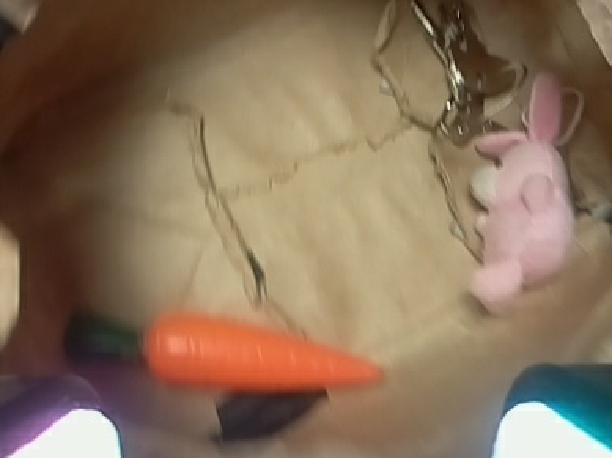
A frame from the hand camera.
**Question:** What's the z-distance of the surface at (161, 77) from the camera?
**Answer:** Approximately 26.6 cm

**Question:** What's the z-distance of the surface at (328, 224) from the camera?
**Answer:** Approximately 25.7 cm

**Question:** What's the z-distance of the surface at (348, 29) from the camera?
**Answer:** Approximately 27.4 cm

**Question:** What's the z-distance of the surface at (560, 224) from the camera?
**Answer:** Approximately 22.4 cm

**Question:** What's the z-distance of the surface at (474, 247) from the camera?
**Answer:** Approximately 25.4 cm

